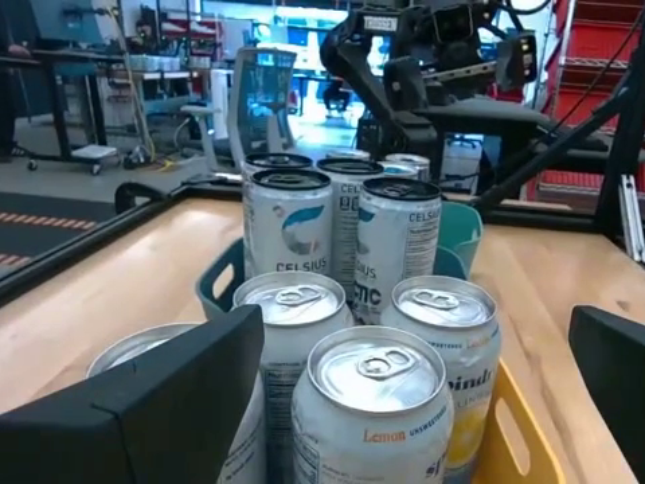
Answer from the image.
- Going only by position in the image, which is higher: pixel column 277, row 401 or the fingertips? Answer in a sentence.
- The fingertips are higher in the image.
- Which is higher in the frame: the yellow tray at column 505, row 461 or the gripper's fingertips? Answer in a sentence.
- The gripper's fingertips are higher in the frame.
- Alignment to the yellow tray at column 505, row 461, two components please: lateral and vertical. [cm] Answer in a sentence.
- In the plane at right angles to the fingers, the tool must move to align with the yellow tray at column 505, row 461 by 4.9 cm to the right and 12.0 cm down.
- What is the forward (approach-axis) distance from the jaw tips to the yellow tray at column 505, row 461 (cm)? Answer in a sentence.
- Moving straight along its axis, the tool tip reaches the level of the yellow tray at column 505, row 461 after 7.0 cm.
